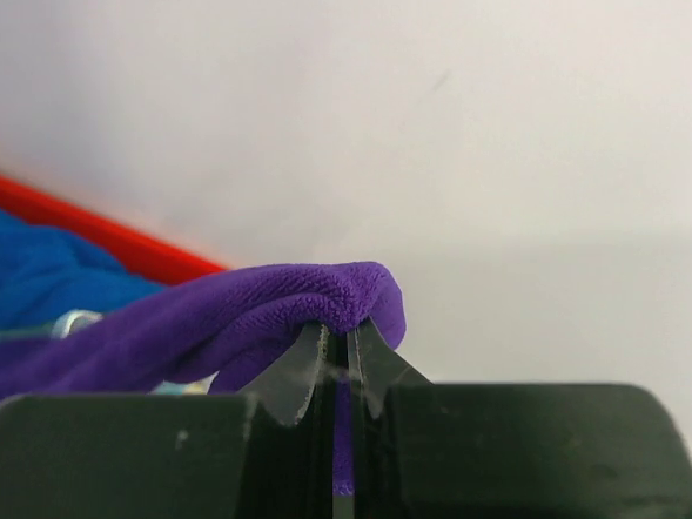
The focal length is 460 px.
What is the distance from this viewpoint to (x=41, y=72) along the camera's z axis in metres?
0.38

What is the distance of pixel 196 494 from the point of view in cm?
3.0

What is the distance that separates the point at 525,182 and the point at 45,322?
444 millimetres

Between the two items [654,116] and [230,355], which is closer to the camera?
[230,355]

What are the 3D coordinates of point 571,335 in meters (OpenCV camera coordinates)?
(0.244, 0.082, 0.492)

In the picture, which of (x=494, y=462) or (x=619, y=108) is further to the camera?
(x=619, y=108)

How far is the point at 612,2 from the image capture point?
26.7 centimetres

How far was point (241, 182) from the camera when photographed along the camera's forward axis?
16.63 inches

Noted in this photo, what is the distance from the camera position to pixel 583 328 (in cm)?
48.0

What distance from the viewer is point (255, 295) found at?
0.14 meters

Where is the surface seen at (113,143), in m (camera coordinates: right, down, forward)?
(-0.210, -0.105, 0.418)

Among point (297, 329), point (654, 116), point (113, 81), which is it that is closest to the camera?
point (297, 329)

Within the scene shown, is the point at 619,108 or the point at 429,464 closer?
the point at 429,464

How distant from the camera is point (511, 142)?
342 millimetres

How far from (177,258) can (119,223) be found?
2.91 inches

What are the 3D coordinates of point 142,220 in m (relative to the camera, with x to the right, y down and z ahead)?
(-0.215, -0.042, 0.489)

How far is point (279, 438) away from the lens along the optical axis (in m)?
0.04

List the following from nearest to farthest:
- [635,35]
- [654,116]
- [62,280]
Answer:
1. [635,35]
2. [654,116]
3. [62,280]

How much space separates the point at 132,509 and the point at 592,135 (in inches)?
14.43

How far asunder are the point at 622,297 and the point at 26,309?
55.7 cm

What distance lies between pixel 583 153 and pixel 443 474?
0.36m

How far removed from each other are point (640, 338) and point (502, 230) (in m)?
0.21

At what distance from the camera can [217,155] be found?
0.41m
